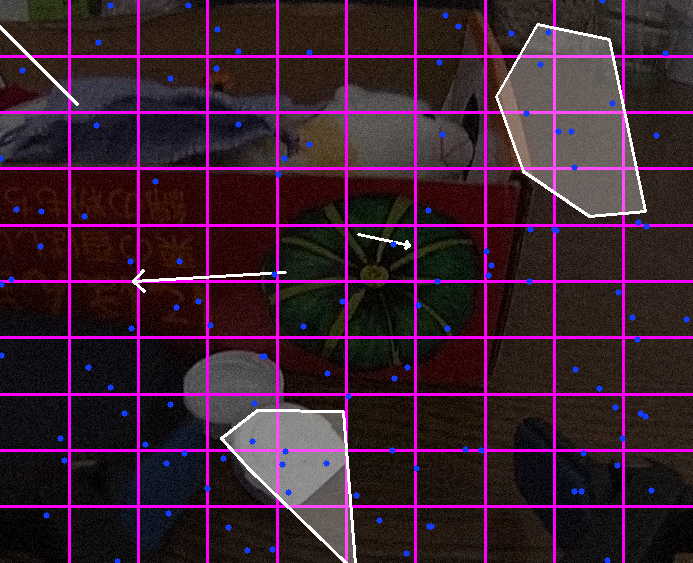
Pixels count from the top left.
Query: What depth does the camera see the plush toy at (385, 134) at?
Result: 24.3 cm
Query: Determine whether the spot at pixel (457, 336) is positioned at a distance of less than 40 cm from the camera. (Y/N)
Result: Y
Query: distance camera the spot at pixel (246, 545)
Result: 15.4 cm
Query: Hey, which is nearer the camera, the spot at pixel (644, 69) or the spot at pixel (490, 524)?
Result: The spot at pixel (490, 524)
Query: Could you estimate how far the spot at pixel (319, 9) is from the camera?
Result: 35.4 cm
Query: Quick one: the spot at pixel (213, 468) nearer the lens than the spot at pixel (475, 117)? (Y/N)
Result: Y
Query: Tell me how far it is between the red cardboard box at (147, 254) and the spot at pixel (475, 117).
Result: 15.6 cm
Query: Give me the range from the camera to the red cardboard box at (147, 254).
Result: 18.2 cm
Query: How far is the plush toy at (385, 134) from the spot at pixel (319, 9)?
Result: 15.2 cm
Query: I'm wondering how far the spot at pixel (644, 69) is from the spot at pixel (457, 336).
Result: 41.4 cm
